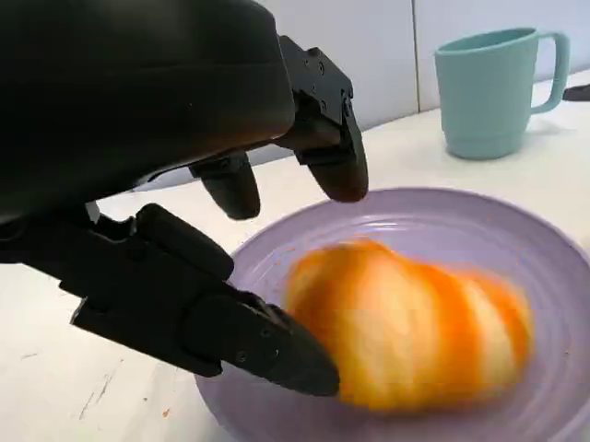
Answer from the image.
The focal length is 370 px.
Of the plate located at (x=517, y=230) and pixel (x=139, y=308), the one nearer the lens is pixel (x=139, y=308).
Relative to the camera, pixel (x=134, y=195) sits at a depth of 46.8 centimetres.
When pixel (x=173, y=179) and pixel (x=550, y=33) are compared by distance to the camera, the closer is pixel (x=550, y=33).
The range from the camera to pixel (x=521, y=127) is 31.5 centimetres.
